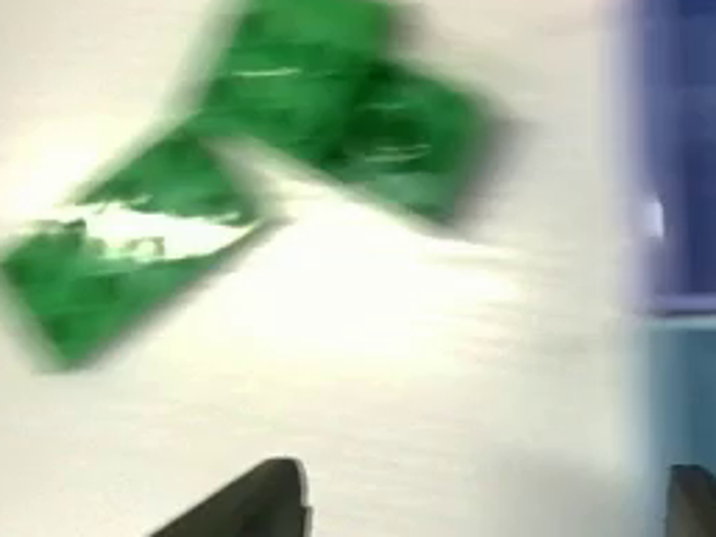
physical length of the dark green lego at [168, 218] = 6.1 cm.
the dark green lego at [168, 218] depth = 26.1 cm.
